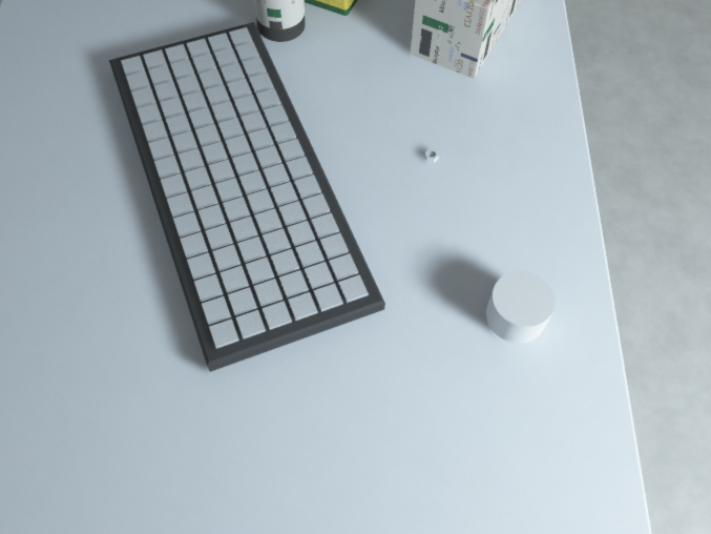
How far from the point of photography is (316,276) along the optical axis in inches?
21.07

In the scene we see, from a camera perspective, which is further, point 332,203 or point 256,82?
point 256,82

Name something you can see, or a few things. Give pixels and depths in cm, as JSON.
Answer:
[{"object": "box", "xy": [468, 3], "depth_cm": 59.0}, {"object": "keyboard", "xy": [242, 197], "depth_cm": 56.8}, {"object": "cap", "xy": [520, 306], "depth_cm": 51.2}]

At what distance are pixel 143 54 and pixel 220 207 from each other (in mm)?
179

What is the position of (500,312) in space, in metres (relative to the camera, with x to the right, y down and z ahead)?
(0.099, 0.031, 0.510)

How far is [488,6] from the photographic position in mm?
586

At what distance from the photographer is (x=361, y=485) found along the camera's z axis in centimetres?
48.0

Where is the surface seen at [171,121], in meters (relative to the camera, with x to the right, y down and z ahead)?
(-0.148, -0.117, 0.604)

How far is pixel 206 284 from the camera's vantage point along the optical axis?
1.743 ft

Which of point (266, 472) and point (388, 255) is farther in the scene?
point (388, 255)

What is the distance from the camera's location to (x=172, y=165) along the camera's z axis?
0.582 meters

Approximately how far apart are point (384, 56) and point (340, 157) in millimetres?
119

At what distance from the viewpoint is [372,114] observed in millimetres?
632

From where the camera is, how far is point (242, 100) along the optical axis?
2.021 feet

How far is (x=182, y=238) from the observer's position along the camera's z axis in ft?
1.805

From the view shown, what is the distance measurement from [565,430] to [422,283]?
0.469ft

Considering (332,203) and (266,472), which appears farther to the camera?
(332,203)

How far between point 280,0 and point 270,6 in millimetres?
12
